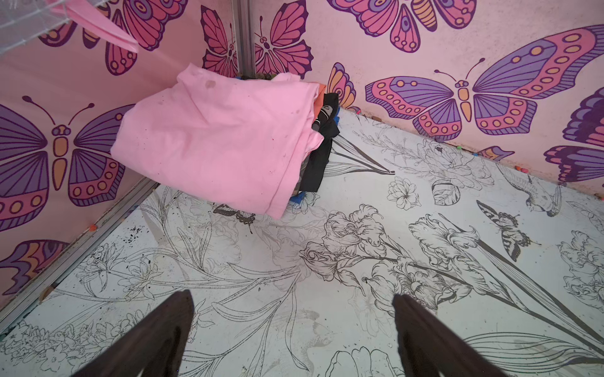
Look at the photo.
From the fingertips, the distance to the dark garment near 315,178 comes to 24.6 centimetres.
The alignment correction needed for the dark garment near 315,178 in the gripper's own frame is 3.6 centimetres to the right and 5.3 centimetres down.
